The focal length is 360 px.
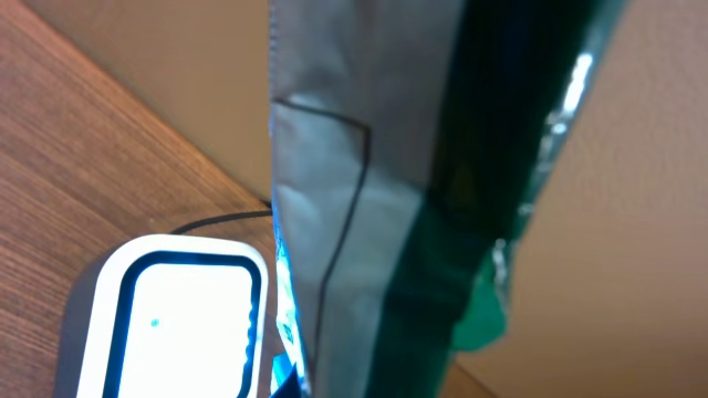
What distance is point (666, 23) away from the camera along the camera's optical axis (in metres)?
0.185

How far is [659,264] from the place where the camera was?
30.4 cm

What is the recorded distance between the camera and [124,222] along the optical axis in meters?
0.248

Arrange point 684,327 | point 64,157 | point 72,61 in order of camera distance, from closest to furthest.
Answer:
point 64,157 → point 72,61 → point 684,327

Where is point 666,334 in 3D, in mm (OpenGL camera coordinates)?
(329, -142, -370)

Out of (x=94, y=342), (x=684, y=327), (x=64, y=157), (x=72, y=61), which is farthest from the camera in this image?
(x=684, y=327)

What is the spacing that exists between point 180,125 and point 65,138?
85 mm

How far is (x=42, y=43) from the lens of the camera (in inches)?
9.85

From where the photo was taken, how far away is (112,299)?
15.7 cm

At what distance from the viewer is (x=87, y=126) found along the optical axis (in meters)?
0.253

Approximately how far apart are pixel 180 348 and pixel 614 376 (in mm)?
524

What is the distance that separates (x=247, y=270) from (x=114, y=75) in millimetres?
203

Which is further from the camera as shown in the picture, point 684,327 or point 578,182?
point 684,327

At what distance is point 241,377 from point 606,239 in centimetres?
29.9

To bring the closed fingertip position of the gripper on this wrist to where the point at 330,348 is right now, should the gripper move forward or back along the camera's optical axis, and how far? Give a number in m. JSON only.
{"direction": "back", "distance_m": 0.035}

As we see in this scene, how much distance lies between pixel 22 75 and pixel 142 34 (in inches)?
3.09

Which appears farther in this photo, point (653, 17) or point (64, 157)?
point (64, 157)

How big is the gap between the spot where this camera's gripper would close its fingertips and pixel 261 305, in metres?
0.136

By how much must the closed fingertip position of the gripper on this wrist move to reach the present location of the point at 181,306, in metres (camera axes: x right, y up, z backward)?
(-0.085, -0.020, -0.085)

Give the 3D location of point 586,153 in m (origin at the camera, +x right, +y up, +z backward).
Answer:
(0.164, 0.031, -0.246)

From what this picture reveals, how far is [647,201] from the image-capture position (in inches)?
10.34

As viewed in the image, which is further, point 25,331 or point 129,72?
point 129,72

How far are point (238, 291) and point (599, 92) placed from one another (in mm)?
246

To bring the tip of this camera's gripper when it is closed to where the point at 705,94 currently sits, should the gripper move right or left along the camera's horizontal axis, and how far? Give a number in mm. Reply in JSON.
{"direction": "right", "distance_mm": 204}

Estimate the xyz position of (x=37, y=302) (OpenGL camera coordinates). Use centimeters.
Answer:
(-17.5, -5.8, -19.8)

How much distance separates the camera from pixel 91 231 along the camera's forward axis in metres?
0.231

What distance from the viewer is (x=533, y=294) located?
0.370m
